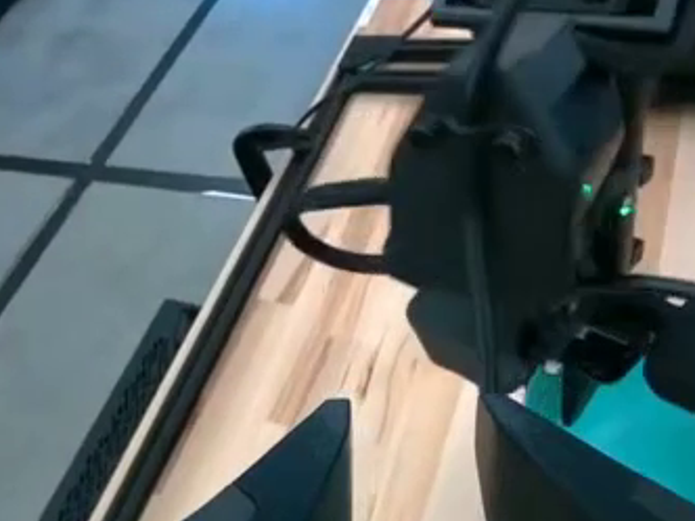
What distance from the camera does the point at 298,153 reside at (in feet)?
2.47

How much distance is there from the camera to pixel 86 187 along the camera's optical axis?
2292 millimetres

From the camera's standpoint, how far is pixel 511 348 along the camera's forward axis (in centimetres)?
23.4

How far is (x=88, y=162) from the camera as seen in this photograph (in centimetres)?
237.4

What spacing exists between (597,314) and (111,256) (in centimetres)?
194.4

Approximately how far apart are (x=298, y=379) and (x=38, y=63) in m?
2.79

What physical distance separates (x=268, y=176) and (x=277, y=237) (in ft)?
0.39

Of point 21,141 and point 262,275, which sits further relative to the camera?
point 21,141

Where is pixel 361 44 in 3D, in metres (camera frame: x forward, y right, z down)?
(0.837, 0.016, -0.259)

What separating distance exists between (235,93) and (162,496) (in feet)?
6.62

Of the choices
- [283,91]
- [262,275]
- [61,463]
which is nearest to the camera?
[262,275]

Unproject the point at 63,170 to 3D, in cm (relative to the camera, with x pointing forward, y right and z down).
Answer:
(239.3, -99.4, -31.2)

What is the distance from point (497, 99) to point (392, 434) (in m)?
0.40

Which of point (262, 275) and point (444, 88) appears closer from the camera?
point (444, 88)

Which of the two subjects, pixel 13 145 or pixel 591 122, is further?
pixel 13 145

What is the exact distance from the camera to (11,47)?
10.059 ft

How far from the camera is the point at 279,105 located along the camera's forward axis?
7.510 feet

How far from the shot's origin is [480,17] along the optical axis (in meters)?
0.23

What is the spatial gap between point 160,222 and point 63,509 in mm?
1310

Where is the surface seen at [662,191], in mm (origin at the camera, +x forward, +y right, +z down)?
(612, 282, -61)

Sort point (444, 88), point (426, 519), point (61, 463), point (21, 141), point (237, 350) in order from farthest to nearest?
point (21, 141) → point (61, 463) → point (237, 350) → point (426, 519) → point (444, 88)

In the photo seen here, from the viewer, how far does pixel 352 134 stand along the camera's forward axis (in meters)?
0.77

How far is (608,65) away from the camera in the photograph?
21.7cm
